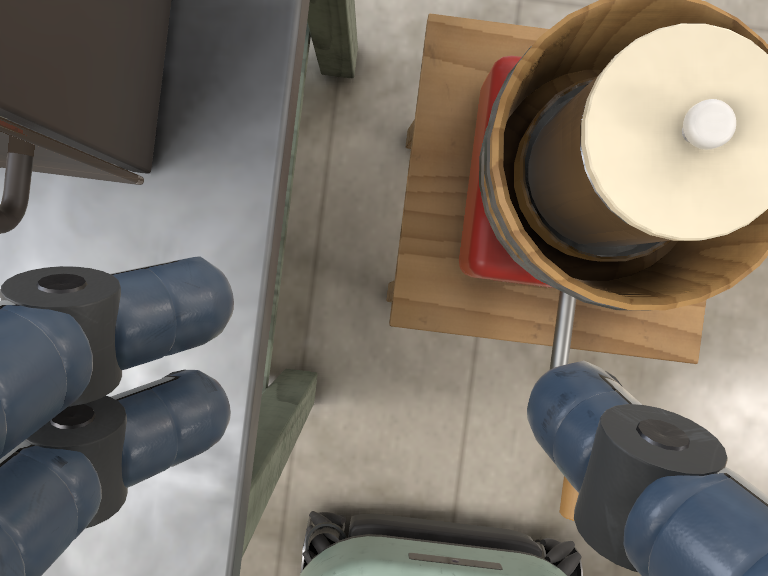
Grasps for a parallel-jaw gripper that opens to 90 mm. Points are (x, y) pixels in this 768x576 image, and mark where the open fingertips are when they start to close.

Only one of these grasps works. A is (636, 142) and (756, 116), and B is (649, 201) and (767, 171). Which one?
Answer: A

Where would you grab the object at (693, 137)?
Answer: [[680, 92], [713, 168]]

